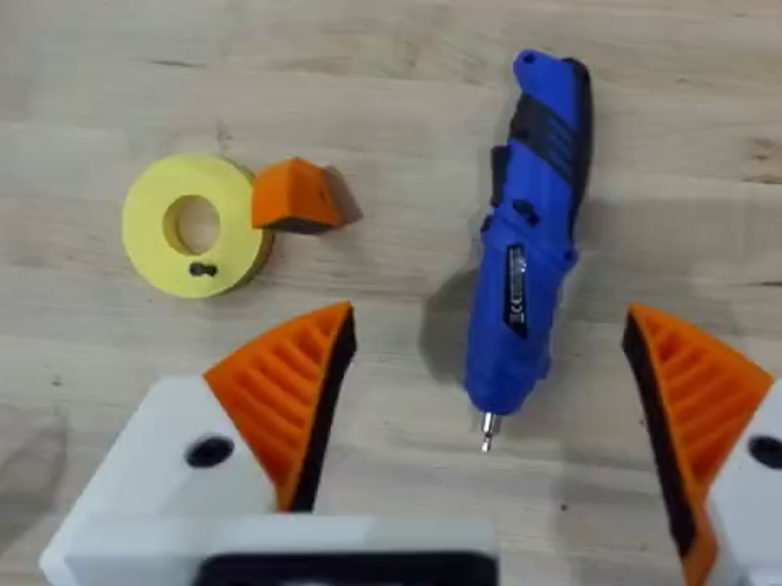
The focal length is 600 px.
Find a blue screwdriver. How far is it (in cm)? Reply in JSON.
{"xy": [541, 163], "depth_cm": 32.5}
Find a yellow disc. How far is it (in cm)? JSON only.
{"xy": [183, 176], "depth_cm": 36.3}
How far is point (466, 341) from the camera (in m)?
0.345
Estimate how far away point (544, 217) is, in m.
0.325
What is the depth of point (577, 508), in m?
0.372
